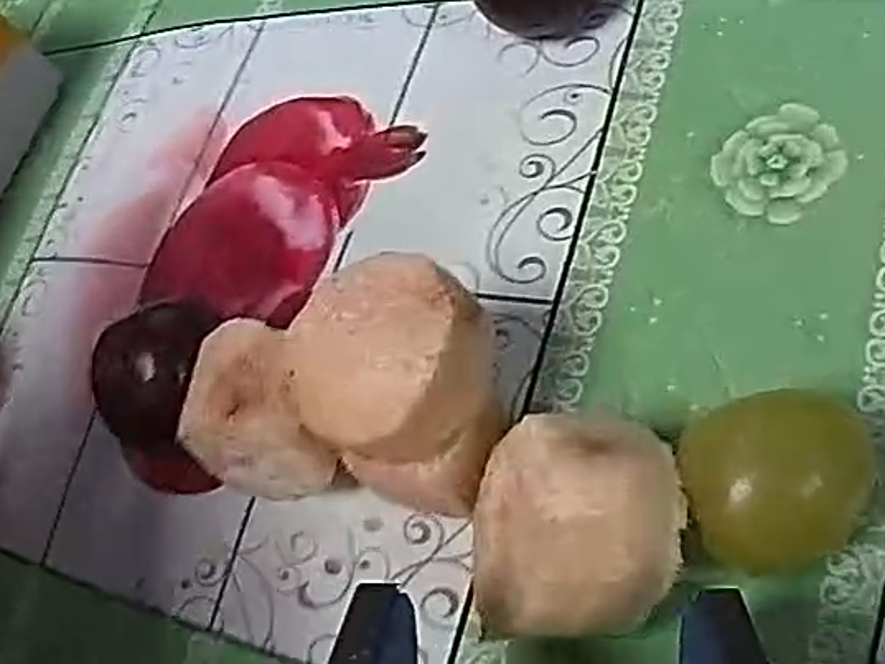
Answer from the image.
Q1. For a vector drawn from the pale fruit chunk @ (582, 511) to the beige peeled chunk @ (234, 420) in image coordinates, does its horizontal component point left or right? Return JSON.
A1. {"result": "left"}

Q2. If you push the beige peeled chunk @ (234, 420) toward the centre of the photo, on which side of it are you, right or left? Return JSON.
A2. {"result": "left"}

